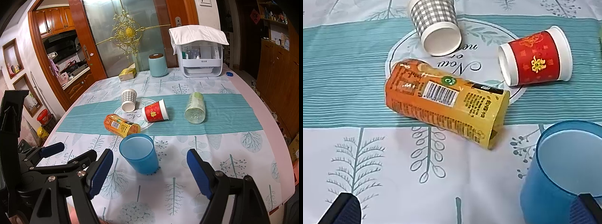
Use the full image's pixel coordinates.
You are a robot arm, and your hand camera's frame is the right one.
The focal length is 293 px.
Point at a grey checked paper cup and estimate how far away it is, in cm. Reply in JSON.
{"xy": [433, 21], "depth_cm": 36.7}
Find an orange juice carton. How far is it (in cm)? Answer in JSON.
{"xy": [447, 102], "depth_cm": 28.3}
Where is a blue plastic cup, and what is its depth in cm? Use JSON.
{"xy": [574, 174], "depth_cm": 18.9}
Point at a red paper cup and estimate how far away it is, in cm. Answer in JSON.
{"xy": [535, 63], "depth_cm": 32.7}
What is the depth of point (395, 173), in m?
0.295
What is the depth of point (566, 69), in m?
0.329
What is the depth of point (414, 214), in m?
0.267
